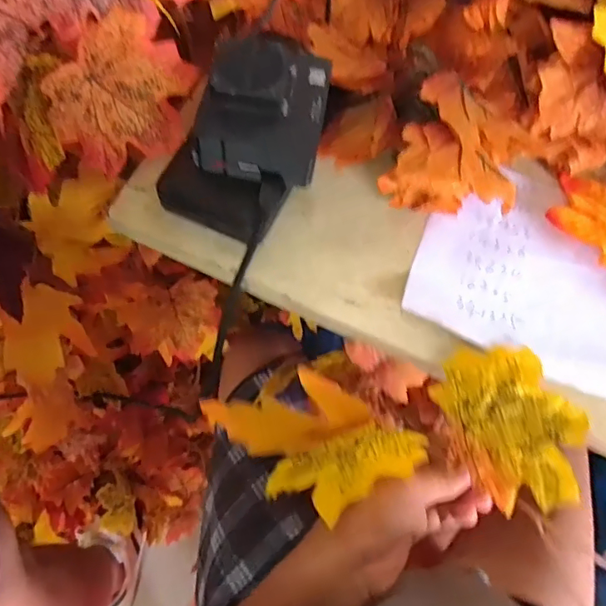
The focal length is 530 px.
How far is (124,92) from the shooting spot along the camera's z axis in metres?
0.320

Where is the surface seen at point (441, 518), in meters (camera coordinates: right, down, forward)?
(0.080, 0.124, 0.304)

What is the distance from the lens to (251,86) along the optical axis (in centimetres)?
29.4

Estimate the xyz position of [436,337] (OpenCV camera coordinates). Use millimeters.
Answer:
(80, 21, 317)

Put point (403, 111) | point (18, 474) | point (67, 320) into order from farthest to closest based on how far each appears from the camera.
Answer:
point (18, 474)
point (67, 320)
point (403, 111)

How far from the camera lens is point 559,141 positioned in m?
0.356

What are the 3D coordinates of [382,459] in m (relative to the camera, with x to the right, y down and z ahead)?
(0.039, 0.077, 0.260)

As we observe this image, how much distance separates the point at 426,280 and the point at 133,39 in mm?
226

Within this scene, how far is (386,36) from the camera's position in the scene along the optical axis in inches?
14.78

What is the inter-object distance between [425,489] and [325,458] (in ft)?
0.181

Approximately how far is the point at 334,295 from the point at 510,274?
116 millimetres

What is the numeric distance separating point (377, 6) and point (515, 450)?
0.323m

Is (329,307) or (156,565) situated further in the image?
(156,565)

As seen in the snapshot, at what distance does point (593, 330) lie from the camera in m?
0.332

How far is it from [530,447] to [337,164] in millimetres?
213

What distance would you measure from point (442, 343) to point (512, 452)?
0.236ft

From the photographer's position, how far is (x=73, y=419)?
0.648 m

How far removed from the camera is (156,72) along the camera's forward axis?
12.45 inches

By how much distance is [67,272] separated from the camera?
487mm

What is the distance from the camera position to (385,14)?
38.9cm

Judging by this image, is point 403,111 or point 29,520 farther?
point 29,520

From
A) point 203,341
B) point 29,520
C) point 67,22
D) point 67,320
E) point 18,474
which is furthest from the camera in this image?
point 29,520

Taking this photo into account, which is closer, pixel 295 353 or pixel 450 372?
pixel 450 372
